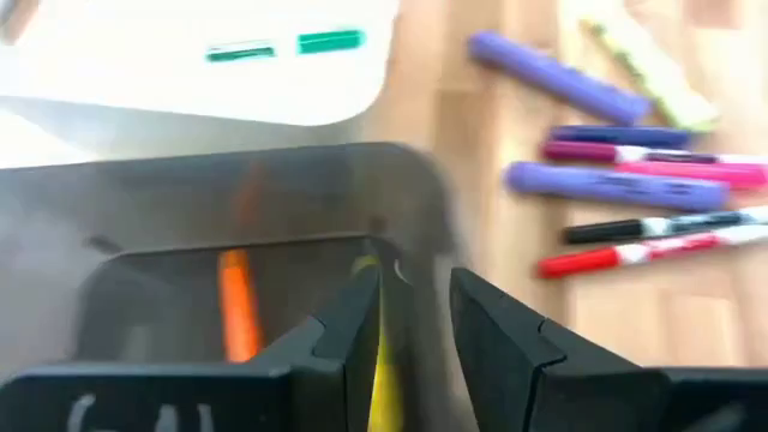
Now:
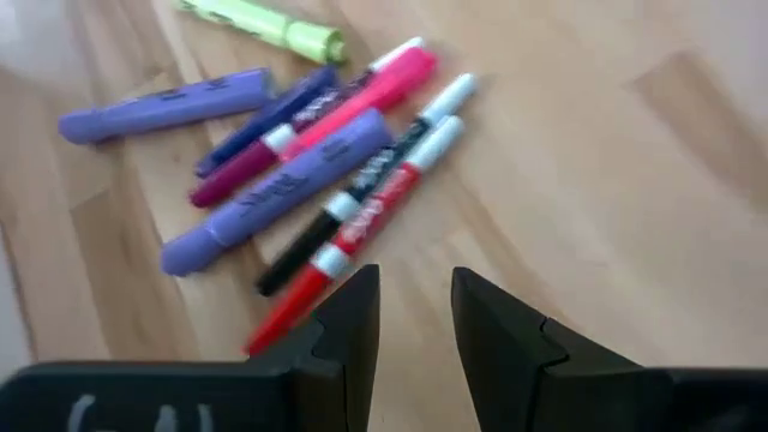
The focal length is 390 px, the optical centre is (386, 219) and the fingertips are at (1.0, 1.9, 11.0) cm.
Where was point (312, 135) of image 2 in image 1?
[657, 168]
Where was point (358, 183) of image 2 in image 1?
[677, 220]
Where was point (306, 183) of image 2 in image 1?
[636, 194]
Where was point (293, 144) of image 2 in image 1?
[638, 164]
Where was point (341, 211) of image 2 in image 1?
[655, 229]
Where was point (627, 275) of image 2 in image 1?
out of view
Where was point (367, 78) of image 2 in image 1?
[718, 160]
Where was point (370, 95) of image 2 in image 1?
[715, 172]
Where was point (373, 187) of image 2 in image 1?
[687, 230]
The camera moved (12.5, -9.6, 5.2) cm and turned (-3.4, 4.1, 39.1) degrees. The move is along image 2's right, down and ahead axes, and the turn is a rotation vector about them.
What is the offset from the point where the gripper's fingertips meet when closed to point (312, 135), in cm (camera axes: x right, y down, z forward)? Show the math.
Same point in image 1: (657, 168)
Lens distortion: small
With the camera's turn undone = (657, 168) rotated by (3.4, -4.1, -39.1) degrees = (528, 0)
Shift in x = 528 − 312 = 216 px
Pixels from centre = 528 − 386 = 142 px
Depth = (focal length × move right − pixels from centre × move ahead) ÷ shift = (390 × 12.5 − 142 × 5.2) ÷ 216 = (4875 − 738.4) ÷ 216 = 4136.6 ÷ 216 = 19.2 cm
Right of the camera = (x − centre x) × depth ÷ focal length = (312 − 386) × 19.2 ÷ 390 = -3.6 cm
Down from the camera = (y − centre y) × depth ÷ focal length = (135 − 219) × 19.2 ÷ 390 = -4.1 cm
From the fingertips = (right, down, depth) − fingertips = (-3.6, -4.1, 19.2) − (1.0, 1.9, 11.0) = (-4.6, -6.0, 8.2) cm
Between the fingers? no
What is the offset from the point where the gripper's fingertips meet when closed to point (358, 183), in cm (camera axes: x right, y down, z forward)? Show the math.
Same point in image 1: (677, 220)
Lens distortion: small
With the camera's turn undone = (677, 220) rotated by (3.4, -4.1, -39.1) degrees = (573, 30)
Shift in x = 573 − 358 = 215 px
Pixels from centre = 573 − 386 = 187 px
Depth = (focal length × move right − pixels from centre × move ahead) ÷ shift = (390 × 12.5 − 187 × 5.2) ÷ 215 = (4875 − 972.4) ÷ 215 = 3902.6 ÷ 215 = 18.2 cm
Right of the camera = (x − centre x) × depth ÷ focal length = (358 − 386) × 18.2 ÷ 390 = -1.3 cm
Down from the camera = (y − centre y) × depth ÷ focal length = (183 − 219) × 18.2 ÷ 390 = -1.7 cm
From the fingertips = (right, down, depth) − fingertips = (-1.3, -1.7, 18.2) − (1.0, 1.9, 11.0) = (-2.3, -3.6, 7.2) cm
Between the fingers? no
